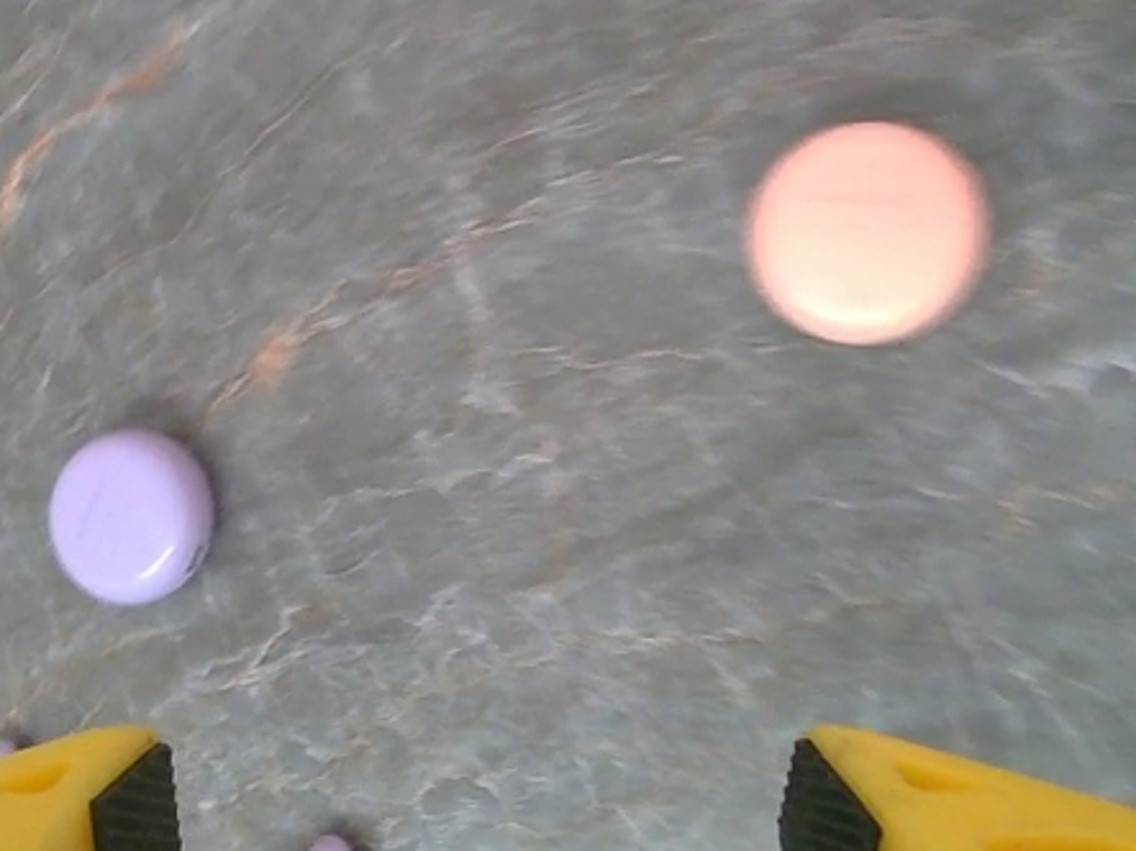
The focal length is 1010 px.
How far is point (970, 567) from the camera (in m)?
0.224
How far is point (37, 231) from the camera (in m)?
0.317
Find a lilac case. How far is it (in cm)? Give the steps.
Location: (132, 513)
Endpoints: (92, 596), (171, 438)
Span in the image = √((171 − 92)² + (596 − 438)²) = 177 px
Physical span ≈ 4.9 cm
Distance = focal length × physical span ÷ span in the image = 1010 × 4.9 ÷ 177 = 28.0 cm
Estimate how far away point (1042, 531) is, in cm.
22.0
